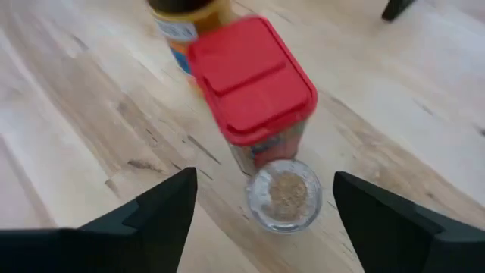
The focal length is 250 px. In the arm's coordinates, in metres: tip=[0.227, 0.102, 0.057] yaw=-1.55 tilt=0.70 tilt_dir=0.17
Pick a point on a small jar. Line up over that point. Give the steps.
Small jar: pixel (286, 195)
Where the gripper would land: (268, 184)
Offset right in the image ≈ 0.008 m
Offset up in the image ≈ -0.005 m
Image right, in the arm's axes = (cos(yaw), sin(yaw)) = (cos(-1.55), sin(-1.55)) = (0.021, -1.000)
Image up, in the arm's axes = (-sin(yaw), cos(yaw)) = (1.000, 0.021)
Move = offset right * image right + offset up * image up = 0.008 * (0.021, -1.000) + (-0.005) * (1.000, 0.021) = (-0.005, -0.008) m
Goal = tip + move = (0.227, 0.102) + (-0.005, -0.008) = (0.222, 0.094) m
Length of the move = sqrt((-0.005)^2 + (-0.008)^2) = 0.009 m
Lined up before moving (within 0.02 m)? 0.009 < 0.02, so yes
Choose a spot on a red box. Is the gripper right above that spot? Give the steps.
Red box: pixel (254, 82)
Where the gripper would land: (268, 184)
Offset right in the image ≈ -0.004 m
Offset up in the image ≈ 0.044 m
Image right, in the arm's axes = (cos(yaw), sin(yaw)) = (cos(-1.55), sin(-1.55)) = (0.021, -1.000)
Image up, in the arm's axes = (-sin(yaw), cos(yaw)) = (1.000, 0.021)
Move = offset right * image right + offset up * image up = -0.004 * (0.021, -1.000) + 0.044 * (1.000, 0.021) = (0.044, 0.005) m
Goal = tip + move = (0.227, 0.102) + (0.044, 0.005) = (0.271, 0.107) m
Length of the move = sqrt(0.044^2 + 0.005^2) = 0.044 m
Lined up (within 0.02 m)? 0.044 >= 0.02, so no
